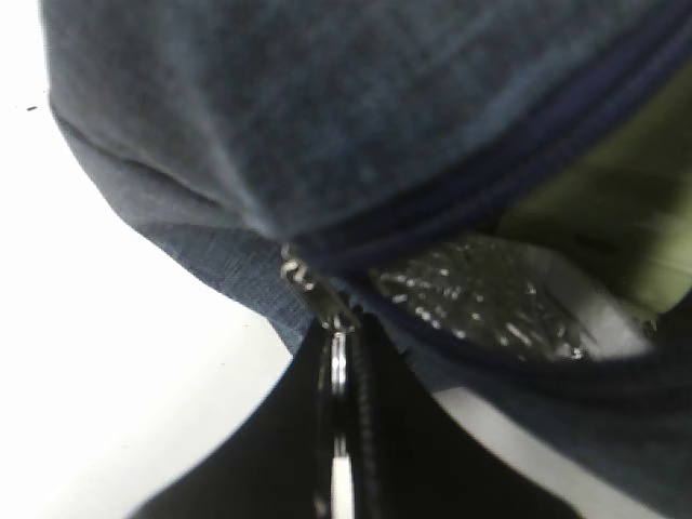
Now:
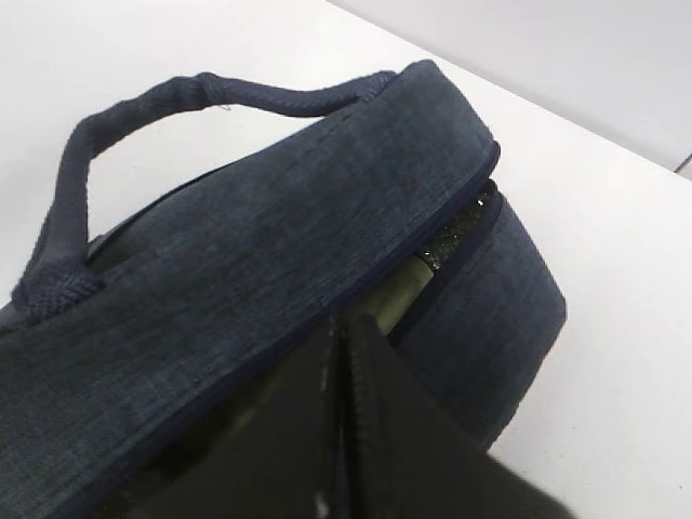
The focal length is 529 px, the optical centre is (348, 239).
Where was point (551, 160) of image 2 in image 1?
out of view
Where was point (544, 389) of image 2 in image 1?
out of view
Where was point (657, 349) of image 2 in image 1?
out of view
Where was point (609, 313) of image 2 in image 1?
out of view
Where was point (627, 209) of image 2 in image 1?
out of view
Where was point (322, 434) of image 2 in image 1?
on the gripper
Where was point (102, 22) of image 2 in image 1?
out of view
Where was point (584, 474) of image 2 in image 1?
out of view
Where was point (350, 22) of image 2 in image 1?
out of view
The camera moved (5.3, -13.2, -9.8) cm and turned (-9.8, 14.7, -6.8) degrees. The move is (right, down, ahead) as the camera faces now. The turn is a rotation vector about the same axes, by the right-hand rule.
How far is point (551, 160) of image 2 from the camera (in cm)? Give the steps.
Same point in image 1: out of view, so can't triangulate
Estimated depth ≈ 42.7 cm
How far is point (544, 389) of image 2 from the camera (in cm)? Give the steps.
Same point in image 1: out of view, so can't triangulate
Estimated depth ≈ 34.8 cm
